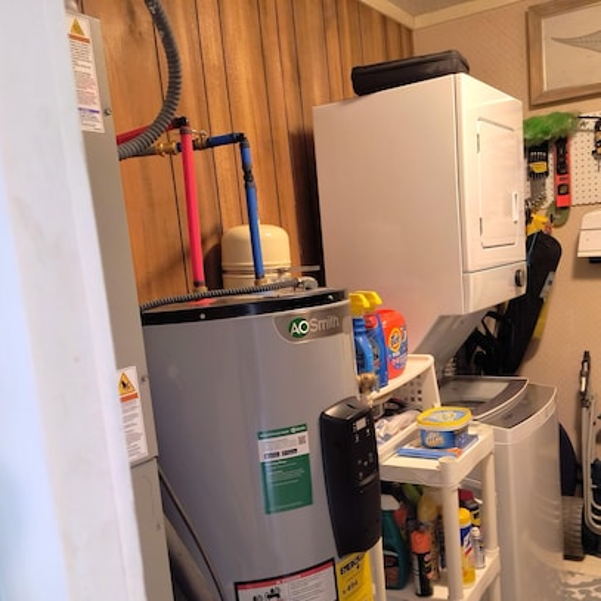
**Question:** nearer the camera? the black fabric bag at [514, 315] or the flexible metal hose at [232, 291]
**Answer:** flexible metal hose

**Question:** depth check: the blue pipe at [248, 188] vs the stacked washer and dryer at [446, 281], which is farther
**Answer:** stacked washer and dryer

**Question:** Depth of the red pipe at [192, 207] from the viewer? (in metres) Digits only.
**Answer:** 2.11

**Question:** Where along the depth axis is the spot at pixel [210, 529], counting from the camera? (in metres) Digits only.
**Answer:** 1.78

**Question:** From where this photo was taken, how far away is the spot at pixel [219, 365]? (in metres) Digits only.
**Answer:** 1.72

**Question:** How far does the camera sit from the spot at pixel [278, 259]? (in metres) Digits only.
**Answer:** 2.35

